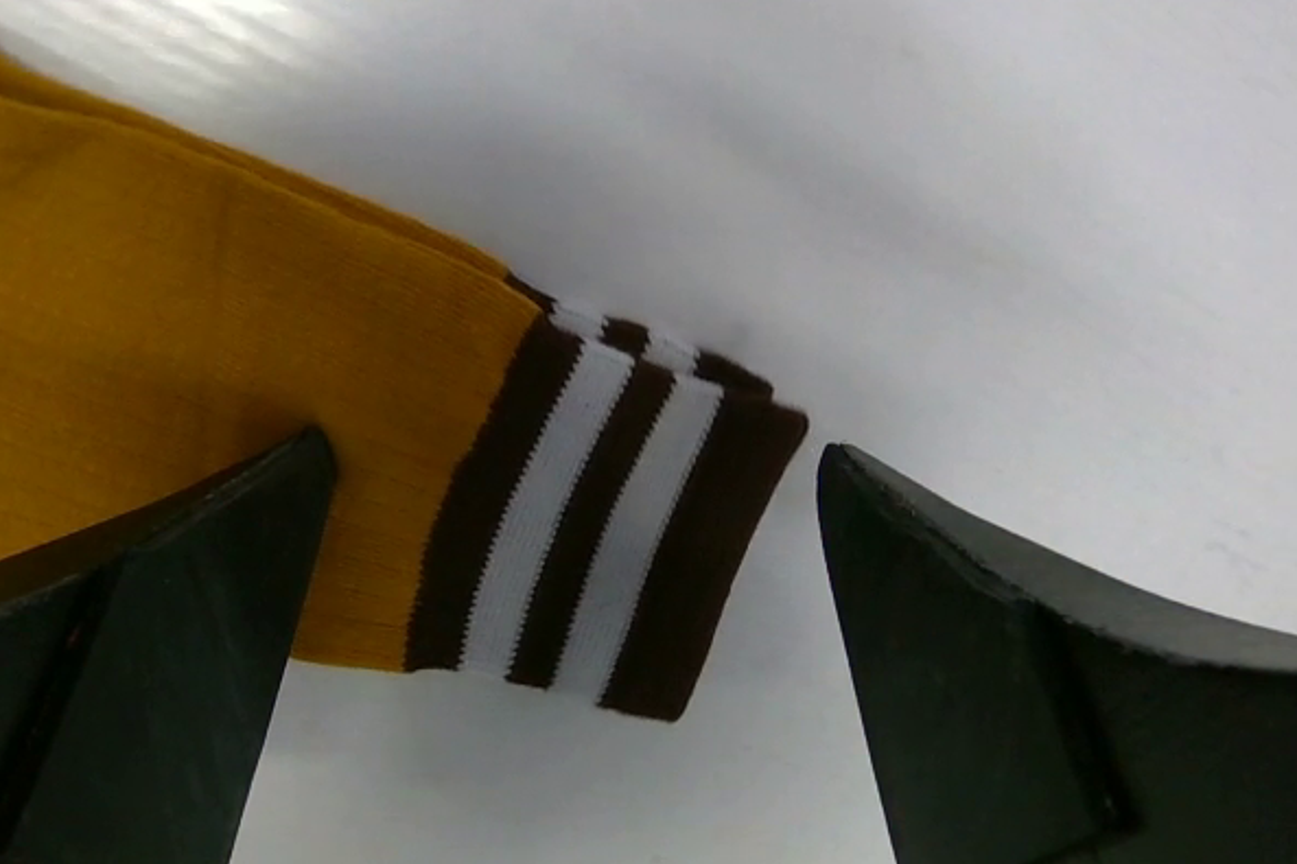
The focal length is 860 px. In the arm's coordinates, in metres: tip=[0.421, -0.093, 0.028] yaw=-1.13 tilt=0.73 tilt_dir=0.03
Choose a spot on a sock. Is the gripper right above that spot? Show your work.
Sock: at (143, 302)
Spot straight below the gripper: (558, 445)
Offset right in the picture ~ -0.066 m
Offset up in the picture ~ 0.030 m
Picture right, in the arm's axes = (cos(yaw), sin(yaw)) = (cos(-1.13), sin(-1.13)) = (0.427, -0.904)
Picture up, in the arm's axes = (-sin(yaw), cos(yaw)) = (0.904, 0.427)
Move = offset right * picture right + offset up * picture up = -0.066 * (0.427, -0.904) + 0.030 * (0.904, 0.427) = (-0.001, 0.072) m
New position = tip + move = (0.421, -0.093) + (-0.001, 0.072) = (0.420, -0.021) m
Length of the move = sqrt((-0.001)**2 + 0.072**2) = 0.072 m
Lined up (within 0.02 m)? 0.072 >= 0.02, so no
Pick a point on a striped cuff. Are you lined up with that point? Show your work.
Striped cuff: at (615, 482)
Spot straight below the gripper: (558, 445)
Offset right in the picture ~ 0.012 m
Offset up in the picture ~ -0.008 m
Picture right, in the arm's axes = (cos(yaw), sin(yaw)) = (cos(-1.13), sin(-1.13)) = (0.427, -0.904)
Picture up, in the arm's axes = (-sin(yaw), cos(yaw)) = (0.904, 0.427)
Move = offset right * picture right + offset up * picture up = 0.012 * (0.427, -0.904) + (-0.008) * (0.904, 0.427) = (-0.002, -0.014) m
New position = tip + move = (0.421, -0.093) + (-0.002, -0.014) = (0.419, -0.107) m
Length of the move = sqrt((-0.002)**2 + (-0.014)**2) = 0.014 m
Lined up (within 0.02 m)? 0.014 < 0.02, so yes
